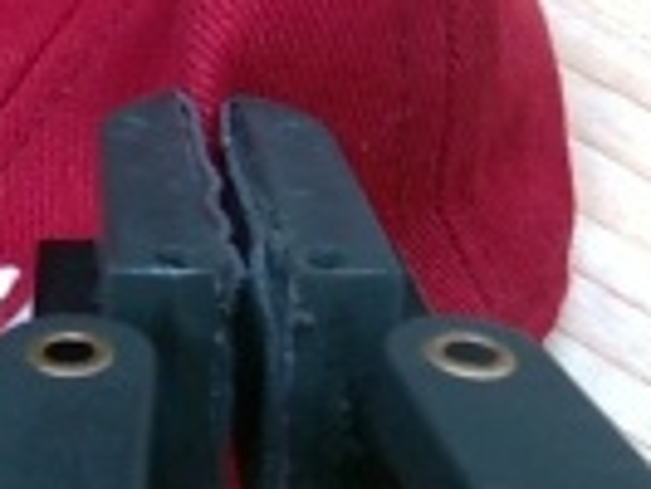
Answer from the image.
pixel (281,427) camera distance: 3.1 in.
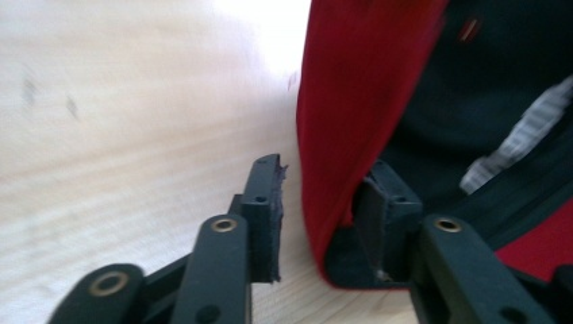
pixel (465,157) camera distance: 6.7 in.
